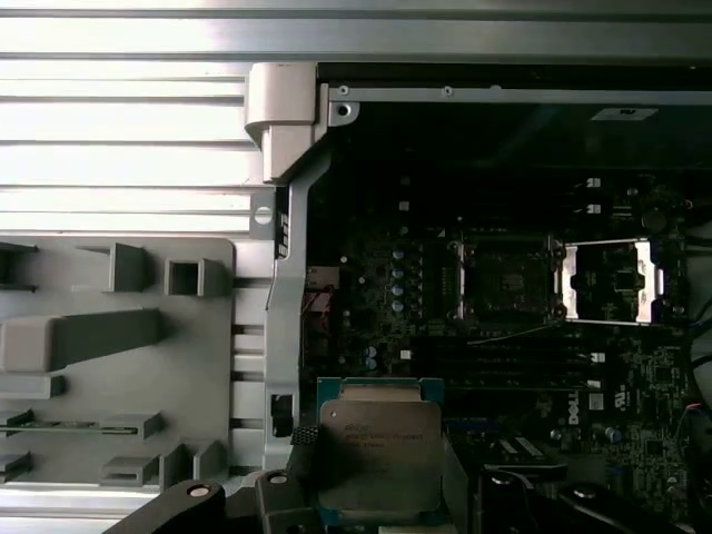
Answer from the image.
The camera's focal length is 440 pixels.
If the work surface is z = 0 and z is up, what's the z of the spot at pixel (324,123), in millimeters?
Its height is 167 millimeters.

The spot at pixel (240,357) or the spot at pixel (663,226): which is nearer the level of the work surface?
The spot at pixel (240,357) is lower.

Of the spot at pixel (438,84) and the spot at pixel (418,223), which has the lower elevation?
It's the spot at pixel (418,223).

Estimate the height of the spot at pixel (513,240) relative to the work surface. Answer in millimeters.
It's 20 millimeters up.

